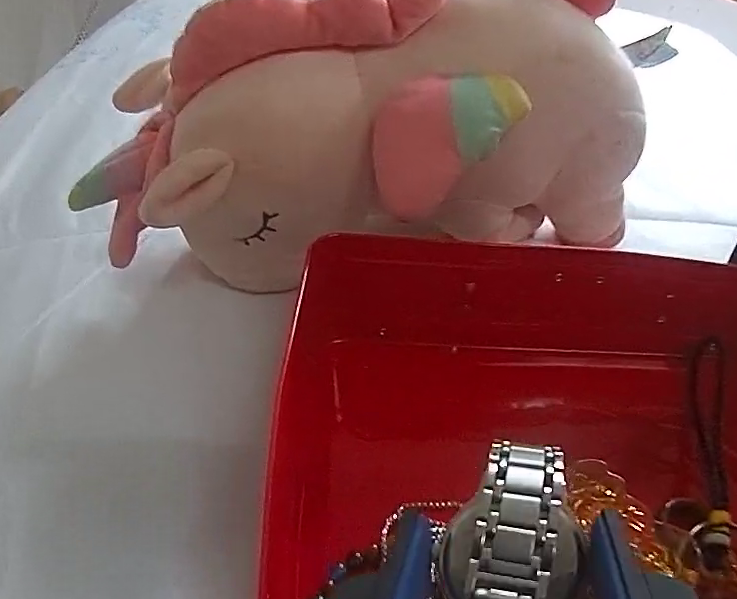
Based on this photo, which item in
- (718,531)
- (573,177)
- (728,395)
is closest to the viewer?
(718,531)

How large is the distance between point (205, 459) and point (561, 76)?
25.1cm

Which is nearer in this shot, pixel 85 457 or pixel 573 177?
pixel 85 457

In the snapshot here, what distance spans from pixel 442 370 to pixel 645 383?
10.7cm

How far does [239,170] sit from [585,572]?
215mm

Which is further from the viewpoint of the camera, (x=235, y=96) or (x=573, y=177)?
(x=573, y=177)

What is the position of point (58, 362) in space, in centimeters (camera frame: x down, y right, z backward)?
(2.8, -17.0, -30.1)

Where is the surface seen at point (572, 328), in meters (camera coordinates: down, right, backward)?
(0.014, 0.102, -0.296)

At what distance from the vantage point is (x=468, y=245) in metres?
0.266

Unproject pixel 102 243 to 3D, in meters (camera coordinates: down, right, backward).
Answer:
(-0.040, -0.176, -0.375)

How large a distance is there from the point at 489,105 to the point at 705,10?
1.735 metres

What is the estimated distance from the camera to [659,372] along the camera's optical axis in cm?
29.8

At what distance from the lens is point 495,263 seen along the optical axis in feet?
0.893

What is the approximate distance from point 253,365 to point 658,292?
0.667ft

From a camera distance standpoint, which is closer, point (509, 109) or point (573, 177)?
point (509, 109)

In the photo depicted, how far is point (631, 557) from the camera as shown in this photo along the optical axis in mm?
90

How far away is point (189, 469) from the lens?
0.255 meters

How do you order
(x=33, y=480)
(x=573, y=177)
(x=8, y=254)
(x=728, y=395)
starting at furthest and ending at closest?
(x=8, y=254) → (x=573, y=177) → (x=728, y=395) → (x=33, y=480)

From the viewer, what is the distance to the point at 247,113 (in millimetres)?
258

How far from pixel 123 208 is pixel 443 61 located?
171 mm

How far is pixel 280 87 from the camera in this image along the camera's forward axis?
0.262 metres

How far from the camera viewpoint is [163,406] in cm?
28.0

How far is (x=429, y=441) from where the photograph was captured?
267 mm
